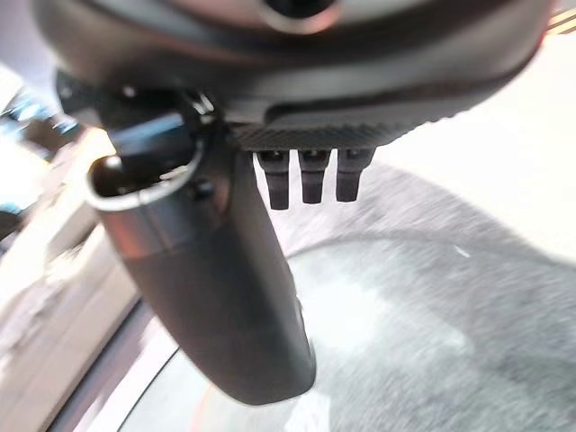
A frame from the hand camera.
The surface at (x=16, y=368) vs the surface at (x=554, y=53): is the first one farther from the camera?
Yep

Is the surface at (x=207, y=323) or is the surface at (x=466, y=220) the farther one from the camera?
The surface at (x=466, y=220)

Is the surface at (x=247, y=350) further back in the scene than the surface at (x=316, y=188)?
Nope

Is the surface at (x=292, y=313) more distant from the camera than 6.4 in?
Nope

